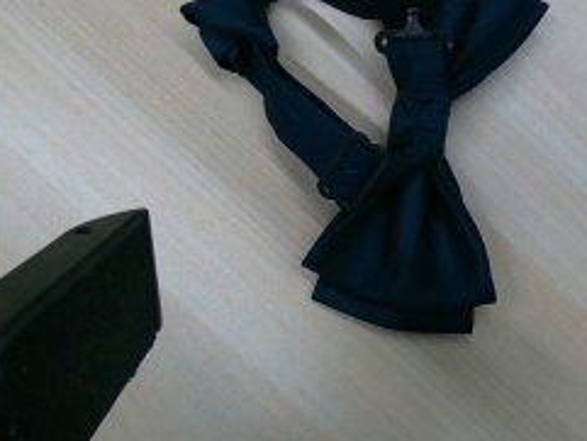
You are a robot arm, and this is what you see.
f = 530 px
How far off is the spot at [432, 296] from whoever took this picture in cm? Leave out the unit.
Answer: 15.0
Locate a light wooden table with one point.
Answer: [32, 86]
